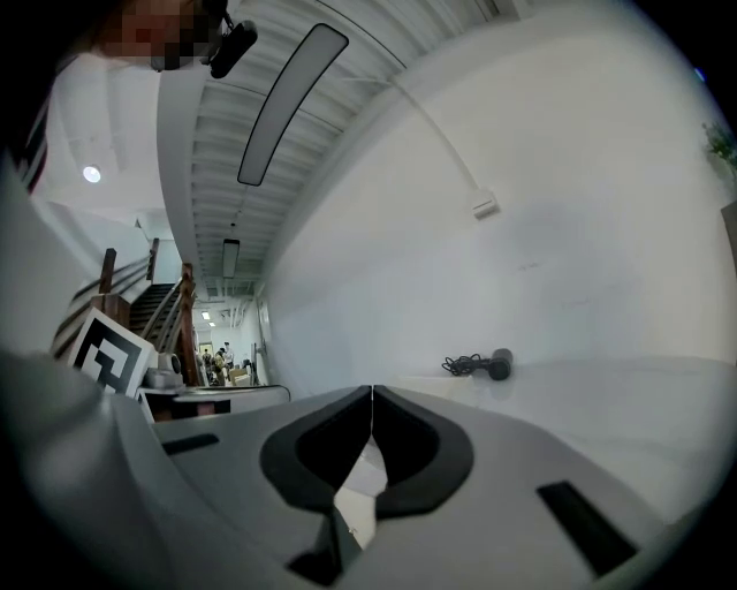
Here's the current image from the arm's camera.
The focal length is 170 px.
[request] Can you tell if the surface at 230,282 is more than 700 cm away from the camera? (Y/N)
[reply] N.
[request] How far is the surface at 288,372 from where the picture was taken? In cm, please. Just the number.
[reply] 208
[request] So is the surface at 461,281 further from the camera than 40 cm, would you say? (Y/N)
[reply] Y.
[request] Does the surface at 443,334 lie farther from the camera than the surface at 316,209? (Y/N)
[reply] N.
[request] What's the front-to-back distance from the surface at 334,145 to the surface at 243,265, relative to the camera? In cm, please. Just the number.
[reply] 174
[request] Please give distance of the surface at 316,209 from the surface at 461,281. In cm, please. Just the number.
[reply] 136
